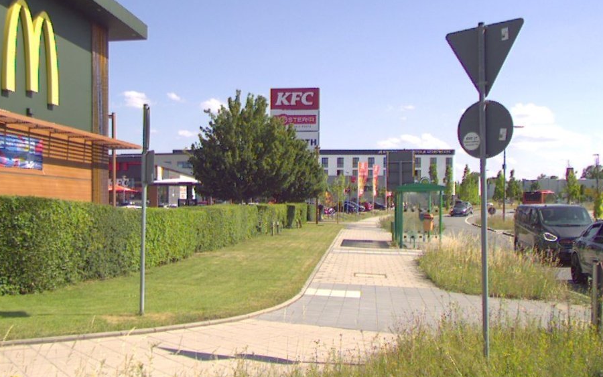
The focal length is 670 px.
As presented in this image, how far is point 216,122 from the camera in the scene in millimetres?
32040

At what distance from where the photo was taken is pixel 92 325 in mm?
8061

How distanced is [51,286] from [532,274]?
32.3 ft

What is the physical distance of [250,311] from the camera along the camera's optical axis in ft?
33.1

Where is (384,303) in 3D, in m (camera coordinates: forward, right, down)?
(12.27, 1.48, 2.01)

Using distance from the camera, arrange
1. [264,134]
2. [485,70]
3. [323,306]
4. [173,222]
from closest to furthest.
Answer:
[485,70], [323,306], [173,222], [264,134]

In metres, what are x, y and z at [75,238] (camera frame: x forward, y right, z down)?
(12.48, -4.40, 0.94)

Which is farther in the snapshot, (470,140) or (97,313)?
(97,313)

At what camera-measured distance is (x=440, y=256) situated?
714 inches

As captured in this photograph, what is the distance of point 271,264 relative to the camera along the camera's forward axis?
17.8 meters

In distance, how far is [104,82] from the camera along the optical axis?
27.6 m

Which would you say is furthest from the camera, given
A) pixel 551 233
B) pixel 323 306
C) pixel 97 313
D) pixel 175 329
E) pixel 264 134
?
pixel 264 134

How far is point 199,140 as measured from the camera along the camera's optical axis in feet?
105

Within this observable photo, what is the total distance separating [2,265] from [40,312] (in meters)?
2.29

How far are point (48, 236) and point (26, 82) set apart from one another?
11.4 meters

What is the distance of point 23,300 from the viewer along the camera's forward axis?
407 inches

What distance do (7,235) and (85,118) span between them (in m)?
15.7

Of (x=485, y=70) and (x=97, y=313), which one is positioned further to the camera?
(x=97, y=313)

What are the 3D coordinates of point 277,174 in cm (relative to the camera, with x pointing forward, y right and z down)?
(3050, -117, -61)

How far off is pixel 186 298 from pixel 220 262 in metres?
6.67

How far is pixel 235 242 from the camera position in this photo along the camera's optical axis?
82.0ft

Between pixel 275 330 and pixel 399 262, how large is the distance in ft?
38.1

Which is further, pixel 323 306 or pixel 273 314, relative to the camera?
pixel 323 306
